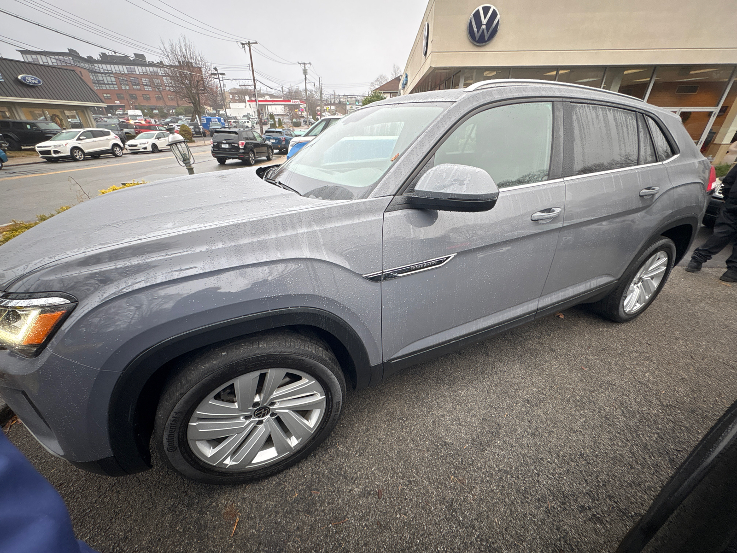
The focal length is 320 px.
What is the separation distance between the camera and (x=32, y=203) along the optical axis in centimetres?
734

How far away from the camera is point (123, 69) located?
75.6 m

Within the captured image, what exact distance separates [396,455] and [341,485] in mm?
328

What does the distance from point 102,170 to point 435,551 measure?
16513 mm

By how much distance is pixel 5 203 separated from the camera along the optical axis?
7.37m

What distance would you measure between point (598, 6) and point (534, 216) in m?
14.3

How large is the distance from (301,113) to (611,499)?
8192 cm

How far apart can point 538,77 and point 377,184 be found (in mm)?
15572

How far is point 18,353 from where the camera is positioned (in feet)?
3.52

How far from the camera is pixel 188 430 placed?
133 cm

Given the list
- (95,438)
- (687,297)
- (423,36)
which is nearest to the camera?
(95,438)

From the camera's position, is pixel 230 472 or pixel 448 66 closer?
pixel 230 472

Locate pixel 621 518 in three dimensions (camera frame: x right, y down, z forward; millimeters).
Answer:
(1144, 1094, 1447)

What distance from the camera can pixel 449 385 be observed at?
86.7 inches

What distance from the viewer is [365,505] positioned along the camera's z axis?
1515 mm

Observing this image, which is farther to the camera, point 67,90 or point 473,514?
point 67,90

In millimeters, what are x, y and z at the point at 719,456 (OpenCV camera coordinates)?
(911, 467, 830)

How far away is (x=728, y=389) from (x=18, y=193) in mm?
13548

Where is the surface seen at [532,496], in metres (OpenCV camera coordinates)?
(0.79, 1.06, 1.54)

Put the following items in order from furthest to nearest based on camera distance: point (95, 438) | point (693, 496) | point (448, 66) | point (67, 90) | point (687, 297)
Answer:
point (67, 90)
point (448, 66)
point (687, 297)
point (95, 438)
point (693, 496)

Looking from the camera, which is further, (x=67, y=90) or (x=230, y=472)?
(x=67, y=90)

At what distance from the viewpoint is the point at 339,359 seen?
1.70 metres

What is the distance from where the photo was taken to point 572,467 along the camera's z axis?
65.7 inches
